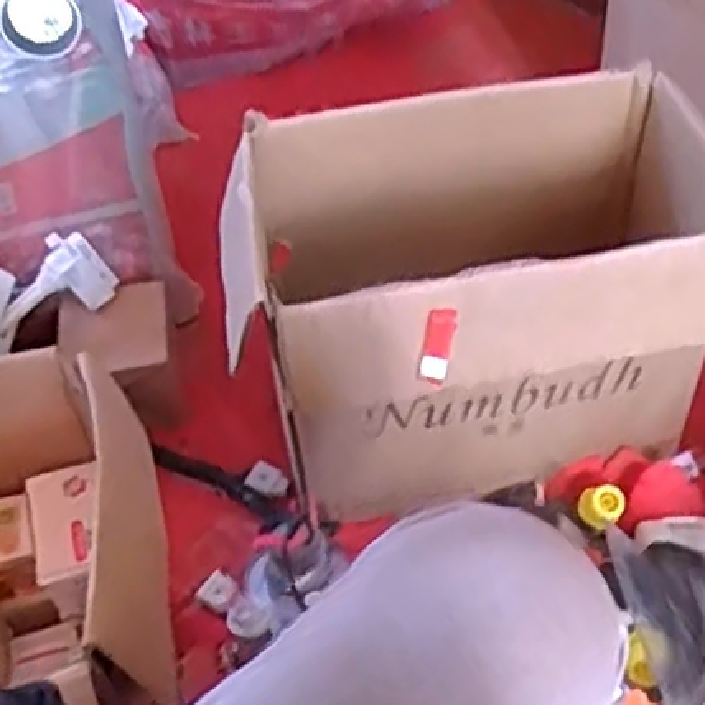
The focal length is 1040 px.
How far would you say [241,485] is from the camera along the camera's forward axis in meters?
1.00

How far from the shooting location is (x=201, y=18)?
128.7 cm

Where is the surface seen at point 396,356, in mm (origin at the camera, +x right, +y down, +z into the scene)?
(32, 3, 759)

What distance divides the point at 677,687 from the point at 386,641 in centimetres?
44.1

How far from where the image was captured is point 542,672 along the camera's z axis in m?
0.41

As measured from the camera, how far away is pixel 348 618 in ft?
1.41

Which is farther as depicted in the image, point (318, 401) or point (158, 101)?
point (158, 101)

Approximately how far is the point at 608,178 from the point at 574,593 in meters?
0.62

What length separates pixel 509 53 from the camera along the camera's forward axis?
5.072 feet

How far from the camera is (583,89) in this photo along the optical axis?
90.3cm

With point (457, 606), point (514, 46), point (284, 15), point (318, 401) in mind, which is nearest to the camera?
point (457, 606)

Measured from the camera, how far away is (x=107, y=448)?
0.63 meters

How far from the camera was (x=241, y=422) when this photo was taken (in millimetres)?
1094

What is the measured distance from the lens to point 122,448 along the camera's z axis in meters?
0.64

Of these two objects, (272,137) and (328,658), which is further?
(272,137)

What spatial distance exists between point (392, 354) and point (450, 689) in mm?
379

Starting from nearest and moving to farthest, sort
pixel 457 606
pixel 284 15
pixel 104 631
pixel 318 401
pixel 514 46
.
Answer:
pixel 457 606 < pixel 104 631 < pixel 318 401 < pixel 284 15 < pixel 514 46

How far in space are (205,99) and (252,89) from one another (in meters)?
0.09

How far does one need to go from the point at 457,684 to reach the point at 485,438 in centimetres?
50.9

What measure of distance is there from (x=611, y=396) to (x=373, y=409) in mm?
206

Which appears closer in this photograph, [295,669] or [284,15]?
[295,669]

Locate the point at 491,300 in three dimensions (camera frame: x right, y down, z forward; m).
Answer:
(0.100, -0.037, 0.751)

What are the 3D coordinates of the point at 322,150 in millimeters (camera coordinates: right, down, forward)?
(-26, -174, 899)
